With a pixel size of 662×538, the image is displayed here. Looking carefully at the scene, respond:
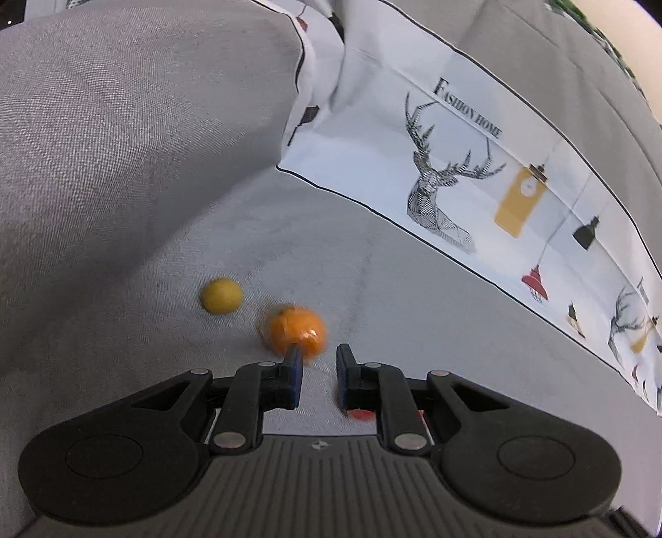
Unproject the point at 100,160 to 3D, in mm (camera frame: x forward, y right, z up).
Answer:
(89, -86, 45)

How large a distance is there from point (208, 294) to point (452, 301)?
10.37 inches

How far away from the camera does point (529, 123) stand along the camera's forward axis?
355 mm

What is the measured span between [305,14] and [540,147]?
397mm

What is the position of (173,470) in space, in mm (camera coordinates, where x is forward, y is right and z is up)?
(48, -30, -39)

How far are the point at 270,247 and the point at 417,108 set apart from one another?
11.59 inches

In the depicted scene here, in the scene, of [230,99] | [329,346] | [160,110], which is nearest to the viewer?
[160,110]

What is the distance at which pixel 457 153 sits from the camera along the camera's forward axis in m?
0.406

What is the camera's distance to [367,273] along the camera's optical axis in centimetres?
30.2

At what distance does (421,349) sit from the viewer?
0.910ft

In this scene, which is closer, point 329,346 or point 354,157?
point 329,346

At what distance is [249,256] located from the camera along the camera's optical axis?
0.847 ft

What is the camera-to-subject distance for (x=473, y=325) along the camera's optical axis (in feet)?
1.072

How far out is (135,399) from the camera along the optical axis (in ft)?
0.228

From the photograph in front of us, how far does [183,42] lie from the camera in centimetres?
12.1

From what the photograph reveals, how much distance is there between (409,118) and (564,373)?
45.5cm

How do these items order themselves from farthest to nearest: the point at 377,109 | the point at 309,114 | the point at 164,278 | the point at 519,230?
1. the point at 519,230
2. the point at 377,109
3. the point at 309,114
4. the point at 164,278

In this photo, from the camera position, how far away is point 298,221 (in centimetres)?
30.5

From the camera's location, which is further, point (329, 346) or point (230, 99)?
point (329, 346)

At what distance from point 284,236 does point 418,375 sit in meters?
0.178

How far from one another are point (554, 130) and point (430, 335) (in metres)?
0.397

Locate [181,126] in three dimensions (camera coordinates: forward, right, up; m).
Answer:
(0.130, -0.071, 0.076)

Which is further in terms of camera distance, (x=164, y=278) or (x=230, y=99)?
(x=164, y=278)
